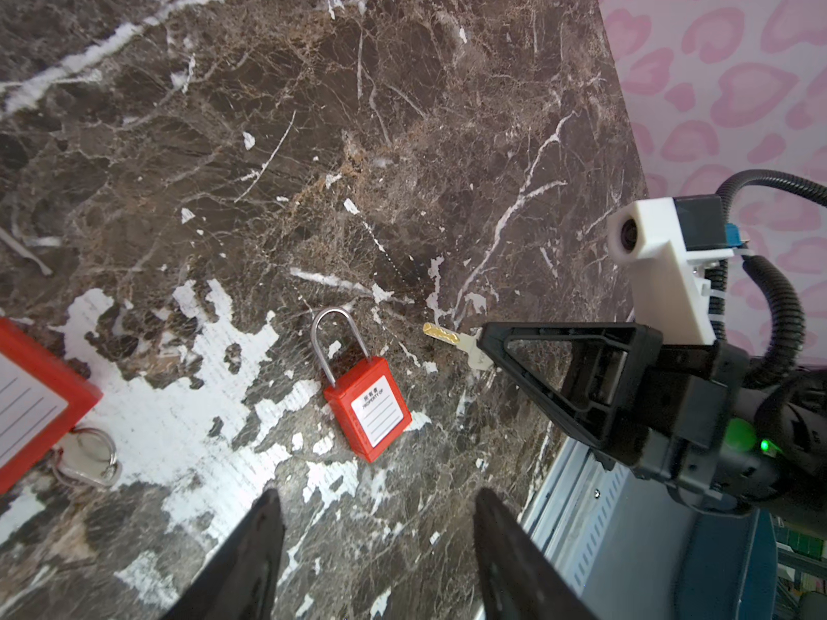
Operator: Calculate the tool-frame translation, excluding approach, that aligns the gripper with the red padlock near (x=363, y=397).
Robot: 1 centimetre left, 4 centimetres down.
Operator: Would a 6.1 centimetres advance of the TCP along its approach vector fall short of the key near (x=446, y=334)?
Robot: Yes.
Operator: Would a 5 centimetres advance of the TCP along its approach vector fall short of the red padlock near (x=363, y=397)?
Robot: Yes.
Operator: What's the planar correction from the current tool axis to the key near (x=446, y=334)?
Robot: Move the gripper 5 centimetres right and 3 centimetres down.
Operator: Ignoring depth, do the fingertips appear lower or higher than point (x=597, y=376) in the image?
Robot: The fingertips are lower in the image.
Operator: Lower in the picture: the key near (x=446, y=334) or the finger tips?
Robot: The finger tips are lower in the picture.
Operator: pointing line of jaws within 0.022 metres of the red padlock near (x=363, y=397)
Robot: No.
